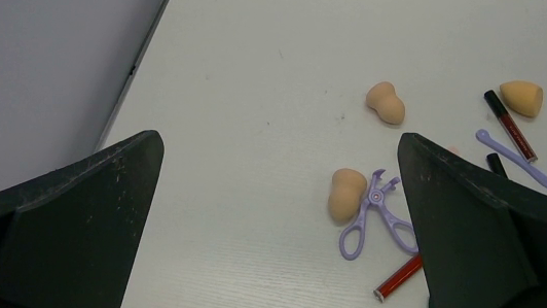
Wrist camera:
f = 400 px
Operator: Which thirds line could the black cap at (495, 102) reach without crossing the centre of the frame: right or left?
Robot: right
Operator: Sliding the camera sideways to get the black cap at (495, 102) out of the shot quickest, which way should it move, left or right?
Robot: left
